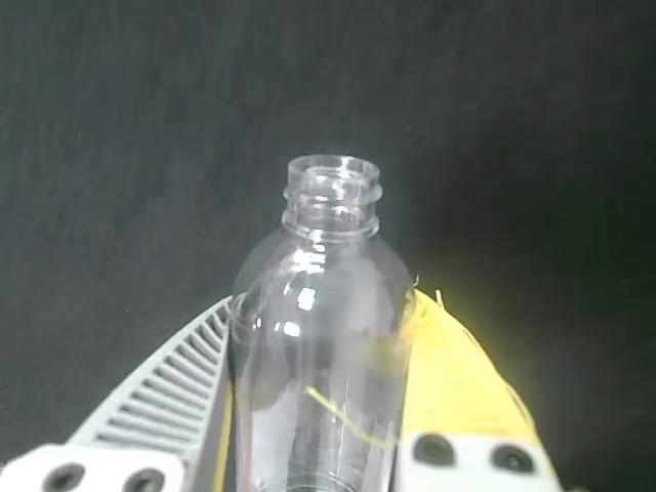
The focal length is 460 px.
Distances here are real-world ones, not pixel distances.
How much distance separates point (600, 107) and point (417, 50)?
0.07 metres

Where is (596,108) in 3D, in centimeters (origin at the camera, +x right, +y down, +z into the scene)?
(10.6, -5.0, 17.7)

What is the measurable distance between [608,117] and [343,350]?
0.15 meters

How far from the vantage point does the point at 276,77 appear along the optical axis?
0.649 ft

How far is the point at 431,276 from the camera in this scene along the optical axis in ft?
0.65

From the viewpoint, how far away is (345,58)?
191 millimetres

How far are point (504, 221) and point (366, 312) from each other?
4.46 inches

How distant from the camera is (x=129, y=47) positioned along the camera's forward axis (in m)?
0.21

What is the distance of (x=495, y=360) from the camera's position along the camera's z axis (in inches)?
7.86

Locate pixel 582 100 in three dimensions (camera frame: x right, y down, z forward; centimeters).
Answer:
(10.1, -5.3, 17.8)

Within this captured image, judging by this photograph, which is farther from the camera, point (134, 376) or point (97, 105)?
point (97, 105)

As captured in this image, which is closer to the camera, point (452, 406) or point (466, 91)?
point (452, 406)

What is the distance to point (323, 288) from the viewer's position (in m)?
0.10

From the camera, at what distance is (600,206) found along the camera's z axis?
183 mm

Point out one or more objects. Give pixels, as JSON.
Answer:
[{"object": "uncapped clear bottle", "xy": [319, 328]}]

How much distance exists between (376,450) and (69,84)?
8.16 inches

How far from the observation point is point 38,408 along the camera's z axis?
0.811 feet

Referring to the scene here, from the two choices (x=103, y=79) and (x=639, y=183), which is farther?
(x=103, y=79)
